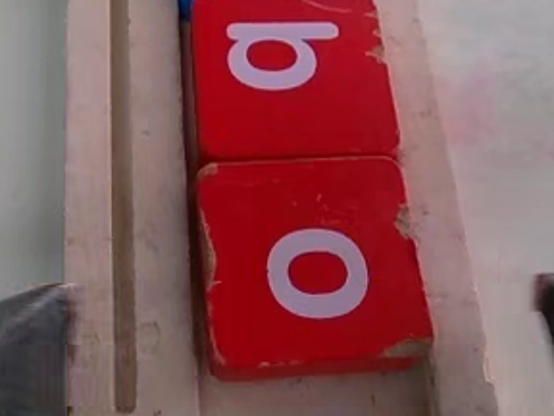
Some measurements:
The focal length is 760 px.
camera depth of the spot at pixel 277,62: 4.8 in
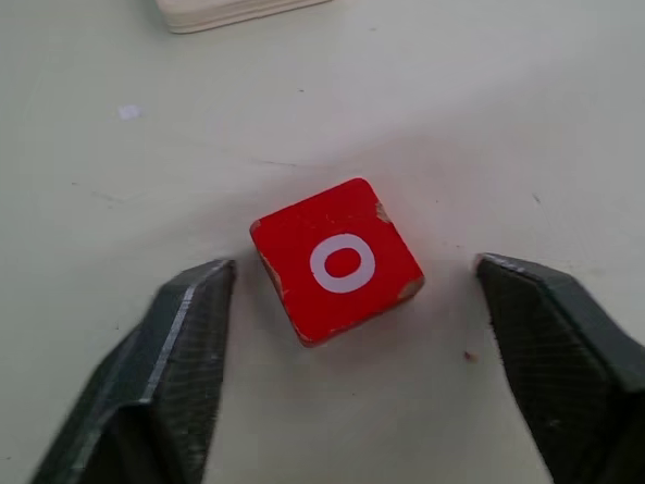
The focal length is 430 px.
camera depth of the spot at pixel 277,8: 5.3 in
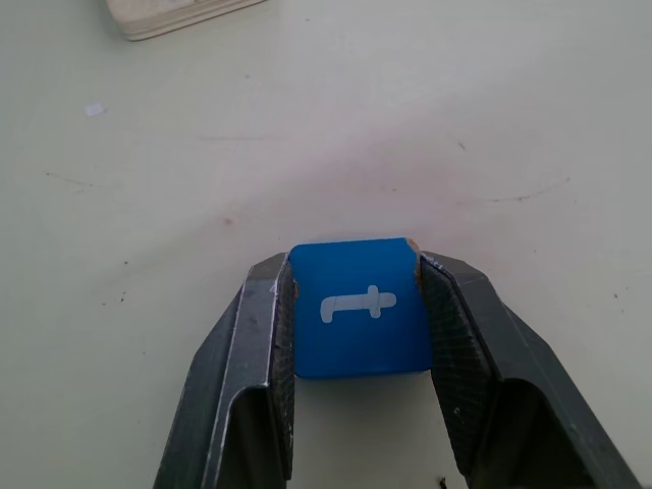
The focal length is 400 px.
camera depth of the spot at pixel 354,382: 3.8 in
